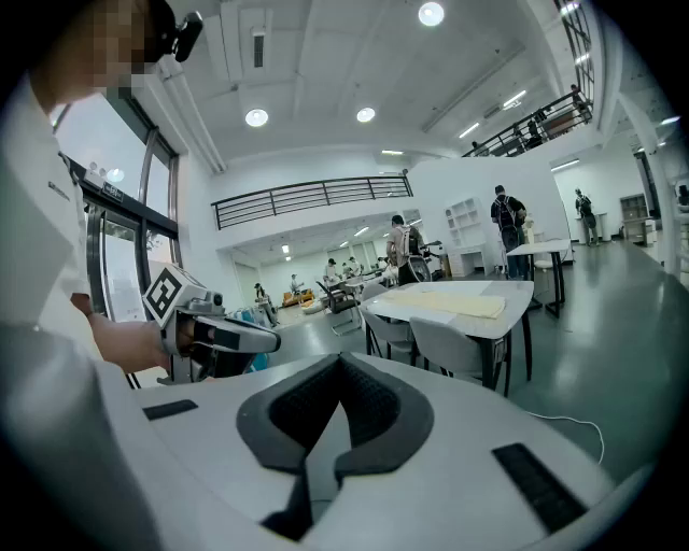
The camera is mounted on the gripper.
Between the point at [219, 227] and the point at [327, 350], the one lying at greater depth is the point at [219, 227].
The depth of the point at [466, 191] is 11 ft.
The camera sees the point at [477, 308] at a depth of 2 ft.
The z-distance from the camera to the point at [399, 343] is 4 ft.
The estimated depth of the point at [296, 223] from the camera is 14 ft.
